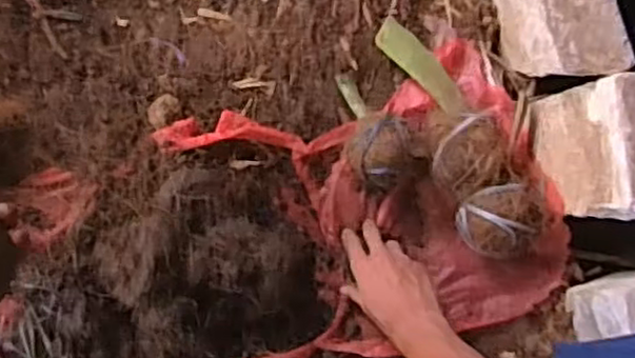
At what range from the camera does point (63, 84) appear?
0.841 metres

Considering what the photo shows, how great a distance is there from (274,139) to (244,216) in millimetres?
105

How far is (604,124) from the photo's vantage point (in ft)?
2.504

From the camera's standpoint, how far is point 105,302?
2.521 feet

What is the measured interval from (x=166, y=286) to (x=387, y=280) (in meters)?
0.224

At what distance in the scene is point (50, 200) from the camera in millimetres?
803

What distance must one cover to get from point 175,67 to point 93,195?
0.185m

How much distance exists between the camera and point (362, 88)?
87.8 cm

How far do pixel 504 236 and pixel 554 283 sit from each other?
0.094m

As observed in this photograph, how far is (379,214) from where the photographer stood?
85.3 centimetres

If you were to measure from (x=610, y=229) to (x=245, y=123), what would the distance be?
17.68 inches

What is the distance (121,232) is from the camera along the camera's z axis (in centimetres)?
79.4

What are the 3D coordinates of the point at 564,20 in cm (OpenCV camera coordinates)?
(24.0, -15.8, 76.5)

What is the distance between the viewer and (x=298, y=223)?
856mm

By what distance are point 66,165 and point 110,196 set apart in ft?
0.214

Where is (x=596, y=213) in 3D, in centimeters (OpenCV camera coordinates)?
(27.4, 3.4, 77.7)

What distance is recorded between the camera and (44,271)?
754 millimetres

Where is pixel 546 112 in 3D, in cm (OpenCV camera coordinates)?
(24.5, -7.4, 84.1)
